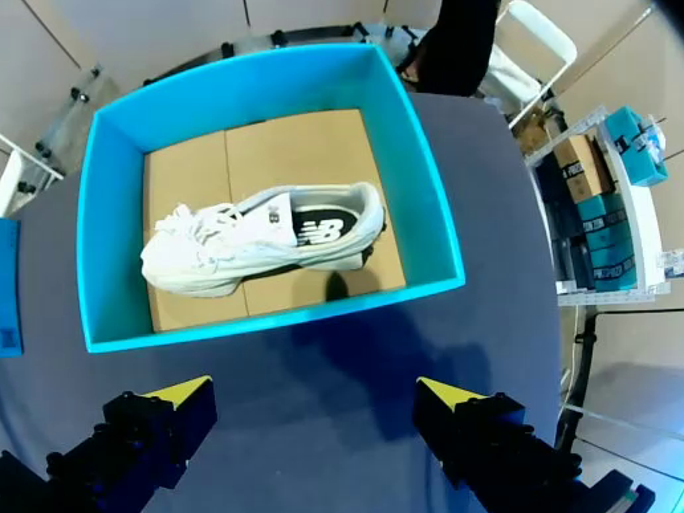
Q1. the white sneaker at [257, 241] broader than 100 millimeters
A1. No.

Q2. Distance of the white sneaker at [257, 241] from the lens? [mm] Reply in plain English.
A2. The camera sees the white sneaker at [257, 241] at a depth of 250 millimeters.

